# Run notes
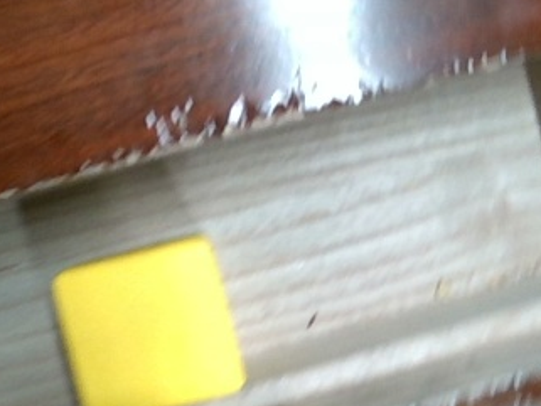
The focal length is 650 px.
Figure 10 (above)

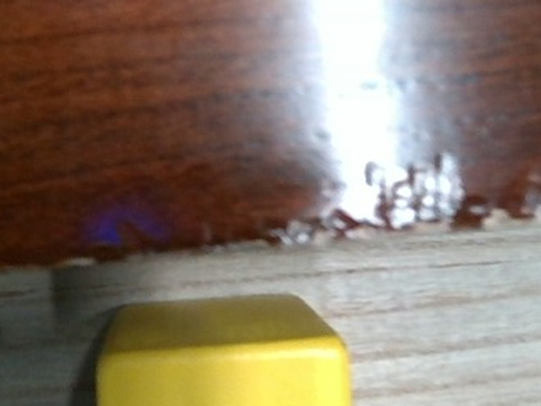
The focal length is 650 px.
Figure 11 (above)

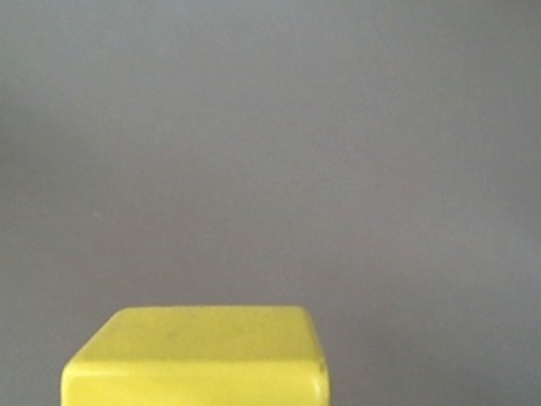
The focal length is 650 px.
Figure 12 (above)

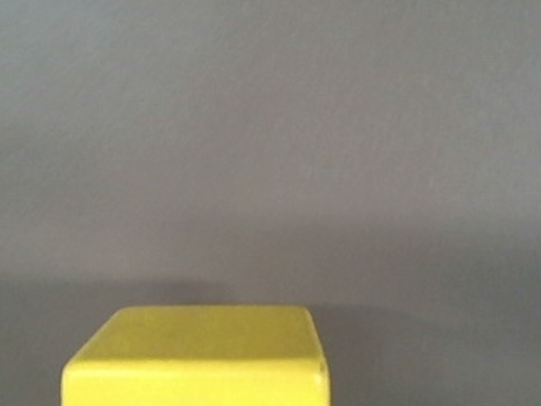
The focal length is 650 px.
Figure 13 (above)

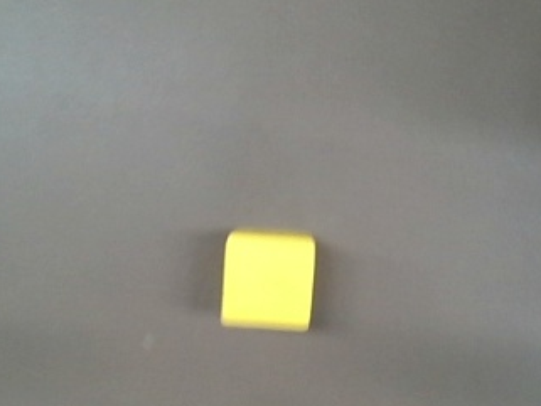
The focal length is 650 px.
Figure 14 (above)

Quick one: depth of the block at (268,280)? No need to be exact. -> 36 cm
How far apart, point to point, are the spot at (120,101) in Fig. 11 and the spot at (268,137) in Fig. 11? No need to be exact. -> 2 cm
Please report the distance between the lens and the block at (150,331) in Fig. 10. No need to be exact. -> 20 cm
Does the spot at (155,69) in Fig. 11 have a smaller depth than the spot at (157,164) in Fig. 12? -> Yes
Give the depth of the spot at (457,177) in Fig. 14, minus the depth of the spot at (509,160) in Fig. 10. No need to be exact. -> 13 cm
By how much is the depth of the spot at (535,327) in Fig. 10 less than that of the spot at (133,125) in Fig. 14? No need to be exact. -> 18 cm
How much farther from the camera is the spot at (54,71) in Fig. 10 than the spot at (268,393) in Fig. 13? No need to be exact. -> 4 cm
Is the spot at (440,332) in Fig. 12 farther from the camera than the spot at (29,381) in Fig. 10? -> Yes
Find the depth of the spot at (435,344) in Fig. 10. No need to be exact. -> 22 cm
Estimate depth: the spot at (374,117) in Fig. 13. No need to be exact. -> 19 cm
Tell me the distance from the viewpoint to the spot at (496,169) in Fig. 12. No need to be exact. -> 44 cm
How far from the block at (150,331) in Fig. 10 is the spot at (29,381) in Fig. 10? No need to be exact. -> 8 cm
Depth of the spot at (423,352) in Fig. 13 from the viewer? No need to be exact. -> 20 cm
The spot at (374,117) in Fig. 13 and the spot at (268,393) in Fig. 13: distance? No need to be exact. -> 10 cm
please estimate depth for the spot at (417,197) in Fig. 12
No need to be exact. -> 45 cm
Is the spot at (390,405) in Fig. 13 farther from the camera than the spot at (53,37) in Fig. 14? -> No
